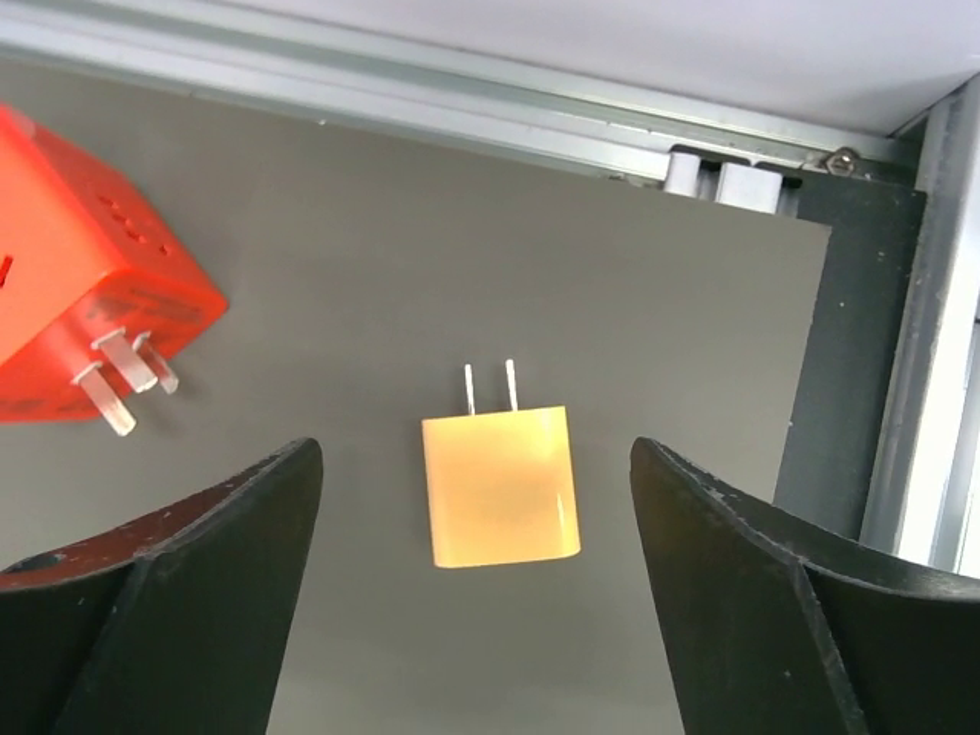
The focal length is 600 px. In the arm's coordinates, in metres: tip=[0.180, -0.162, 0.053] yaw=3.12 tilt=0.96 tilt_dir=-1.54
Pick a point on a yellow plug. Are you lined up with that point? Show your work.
Yellow plug: at (503, 490)
Going straight down, the gripper lands at: (483, 450)
Offset right in the image: about 0.005 m
Offset up in the image: about -0.012 m
Image right, in the arm's axes = (cos(yaw), sin(yaw)) = (cos(3.12), sin(3.12)) = (-1.000, 0.022)
Image up, in the arm's axes = (-sin(yaw), cos(yaw)) = (-0.022, -1.000)
Move = offset right * image right + offset up * image up = 0.005 * (-1.000, 0.022) + (-0.012) * (-0.022, -1.000) = (-0.005, 0.012) m
New position = tip + move = (0.180, -0.162) + (-0.005, 0.012) = (0.175, -0.150) m
Length of the move = sqrt((-0.005)^2 + 0.012^2) = 0.013 m
Lined up (within 0.02 m)? 0.013 < 0.02, so yes
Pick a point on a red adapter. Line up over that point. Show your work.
Red adapter: at (84, 291)
Going straight down, the gripper lands at: (483, 450)
Offset right in the image: about -0.090 m
Offset up in the image: about 0.037 m
Image right, in the arm's axes = (cos(yaw), sin(yaw)) = (cos(3.12), sin(3.12)) = (-1.000, 0.022)
Image up, in the arm's axes = (-sin(yaw), cos(yaw)) = (-0.022, -1.000)
Move = offset right * image right + offset up * image up = -0.090 * (-1.000, 0.022) + 0.037 * (-0.022, -1.000) = (0.089, -0.039) m
New position = tip + move = (0.180, -0.162) + (0.089, -0.039) = (0.269, -0.201) m
Length of the move = sqrt(0.089^2 + (-0.039)^2) = 0.097 m
Lined up before moving (within 0.02 m)? 0.097 >= 0.02, so no
